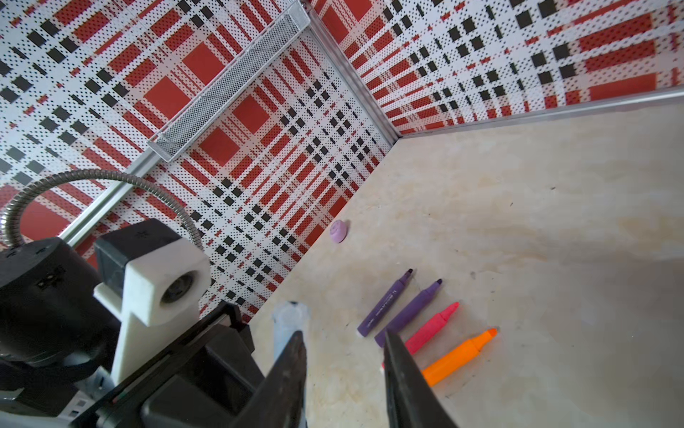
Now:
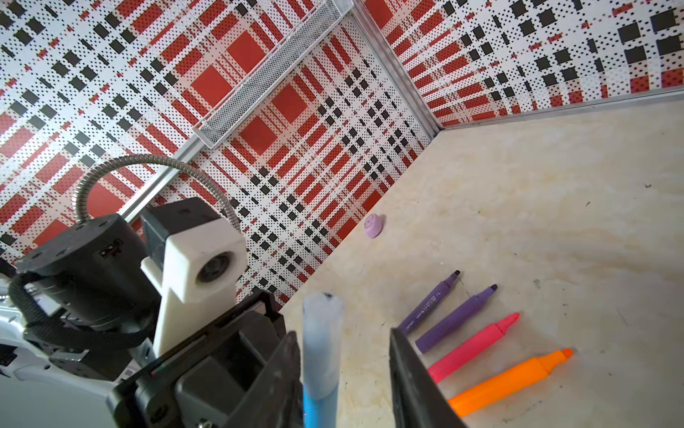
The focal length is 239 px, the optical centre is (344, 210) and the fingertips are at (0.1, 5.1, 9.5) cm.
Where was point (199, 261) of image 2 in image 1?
[163, 283]
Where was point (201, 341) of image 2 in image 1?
[166, 361]
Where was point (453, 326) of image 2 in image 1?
[406, 320]
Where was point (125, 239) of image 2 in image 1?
[69, 266]
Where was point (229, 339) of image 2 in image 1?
[195, 355]
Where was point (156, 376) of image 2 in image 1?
[119, 403]
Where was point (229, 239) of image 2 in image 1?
[193, 258]
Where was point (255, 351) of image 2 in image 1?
[224, 363]
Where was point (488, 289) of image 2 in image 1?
[434, 283]
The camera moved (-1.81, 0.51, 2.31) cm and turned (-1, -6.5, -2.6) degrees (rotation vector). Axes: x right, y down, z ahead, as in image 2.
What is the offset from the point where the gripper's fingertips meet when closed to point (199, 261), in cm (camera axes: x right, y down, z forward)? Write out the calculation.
Match in image 1: (163, 283)
Lens distortion: small
Without the rotation = (163, 283) rotated by (1, 6.5, 2.6) degrees = (200, 266)
Parallax in y = 266 − 261 = 5 px, too small to triangulate
Depth by eye ≈ 11.2 cm
Right of the camera ≈ -6.8 cm
Down from the camera ≈ 2.2 cm
Offset = (right, down, depth) − fingertips = (-6.8, 2.2, 11.2) − (0.1, 5.1, 9.5) = (-6.9, -2.9, 1.7) cm
Between the fingers? no
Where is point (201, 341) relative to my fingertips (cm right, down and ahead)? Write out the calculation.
Match in image 1: (166, 361)
Lens distortion: small
Without the rotation = (166, 361) rotated by (1, 6.5, 2.6) degrees = (201, 338)
Parallax in y = 338 − 341 = -3 px, too small to triangulate
Depth by eye ≈ 14.9 cm
Right of the camera ≈ -8.9 cm
Down from the camera ≈ 7.6 cm
Offset = (right, down, depth) − fingertips = (-8.9, 7.6, 14.9) − (0.1, 5.1, 9.5) = (-9.0, 2.5, 5.4) cm
Between the fingers? no
